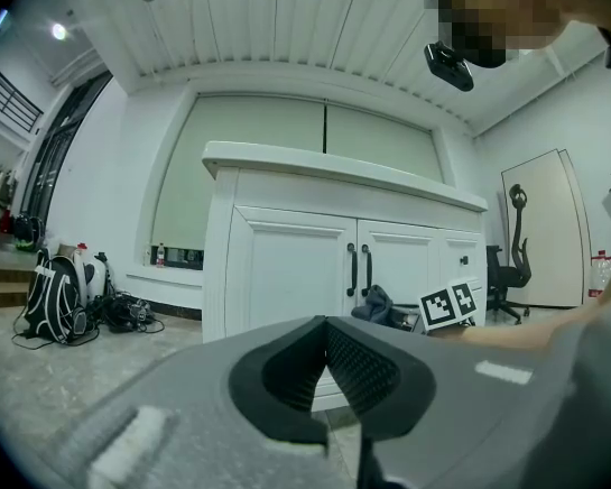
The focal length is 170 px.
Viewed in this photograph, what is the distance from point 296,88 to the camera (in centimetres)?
158.9

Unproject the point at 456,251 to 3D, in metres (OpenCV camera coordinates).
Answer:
(0.514, 0.031, 0.451)

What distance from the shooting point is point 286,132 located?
162.2 centimetres

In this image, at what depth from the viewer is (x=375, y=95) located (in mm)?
1586

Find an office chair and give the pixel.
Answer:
(509, 270)

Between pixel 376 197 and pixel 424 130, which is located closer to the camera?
pixel 376 197

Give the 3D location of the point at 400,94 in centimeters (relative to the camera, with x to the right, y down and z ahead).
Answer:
(128.0, -207.6, 162.1)

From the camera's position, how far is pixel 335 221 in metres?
0.385

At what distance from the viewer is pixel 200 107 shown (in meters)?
1.556

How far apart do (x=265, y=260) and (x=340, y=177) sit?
0.258 meters

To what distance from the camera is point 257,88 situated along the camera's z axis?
61.95 inches

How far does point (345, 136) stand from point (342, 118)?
0.972 ft

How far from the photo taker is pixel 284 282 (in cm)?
35.5

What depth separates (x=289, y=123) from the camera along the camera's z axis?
1.640 m

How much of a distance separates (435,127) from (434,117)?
0.525 feet

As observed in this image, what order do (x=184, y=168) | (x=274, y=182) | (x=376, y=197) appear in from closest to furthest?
(x=274, y=182)
(x=376, y=197)
(x=184, y=168)

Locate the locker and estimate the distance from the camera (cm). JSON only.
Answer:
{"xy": [220, 254], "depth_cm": 33.0}

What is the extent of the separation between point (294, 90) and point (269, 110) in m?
0.425

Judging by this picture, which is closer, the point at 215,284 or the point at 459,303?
the point at 459,303
